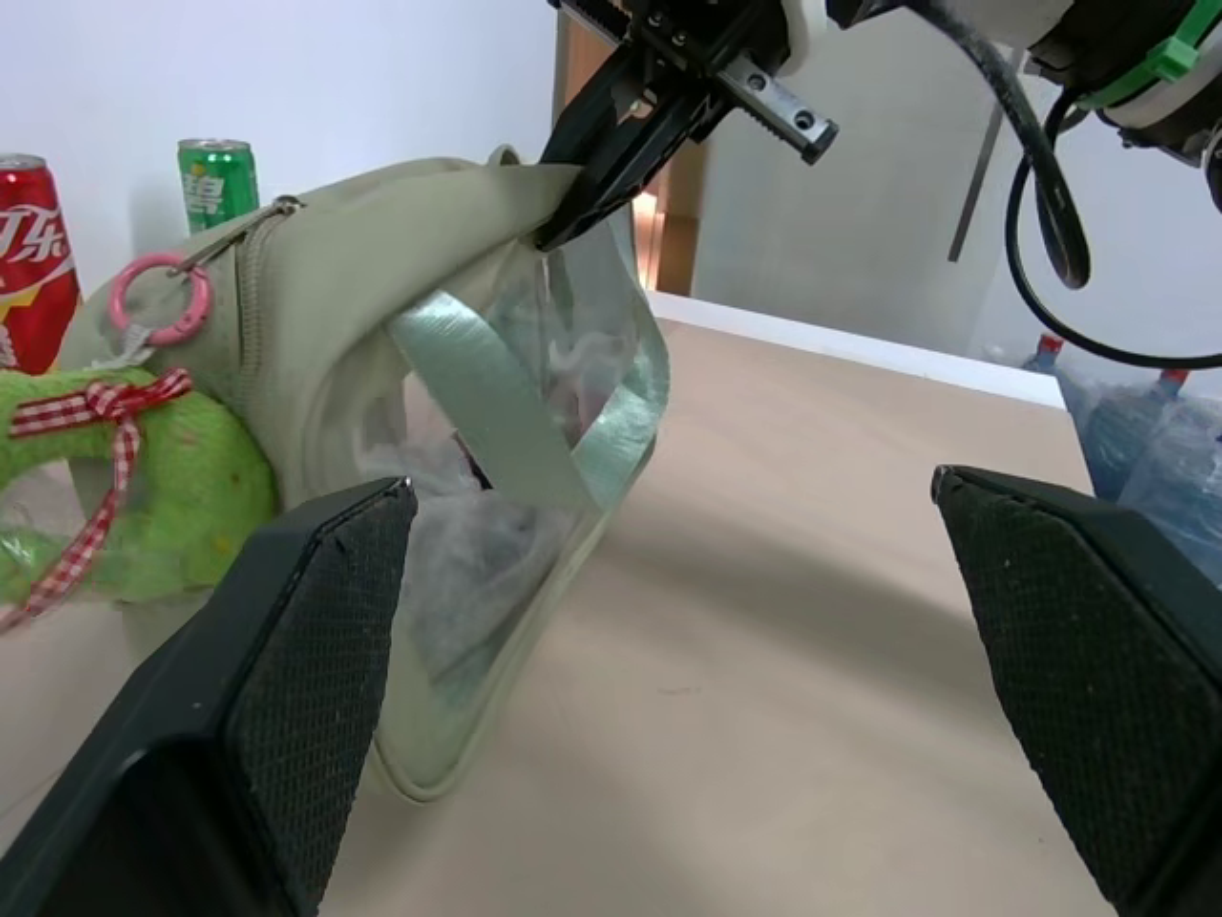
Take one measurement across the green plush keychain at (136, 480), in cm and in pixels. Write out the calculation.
Real size ~ 5.2 cm
Edge pixels: (135, 369), (139, 600)
Apparent size = sqrt((139 - 135)**2 + (600 - 369)**2) = 231 px
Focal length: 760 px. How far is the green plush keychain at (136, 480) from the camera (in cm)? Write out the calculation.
Distance = focal length * real size / apparent size = 760 * 5.2 / 231 = 17.1 cm
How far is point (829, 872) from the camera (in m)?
0.26
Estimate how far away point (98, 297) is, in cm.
19.0
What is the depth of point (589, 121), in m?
0.25
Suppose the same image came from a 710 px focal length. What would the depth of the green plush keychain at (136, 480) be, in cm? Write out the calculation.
Distance = focal length * real size / apparent size = 710 * 5.2 / 231 = 16.0 cm
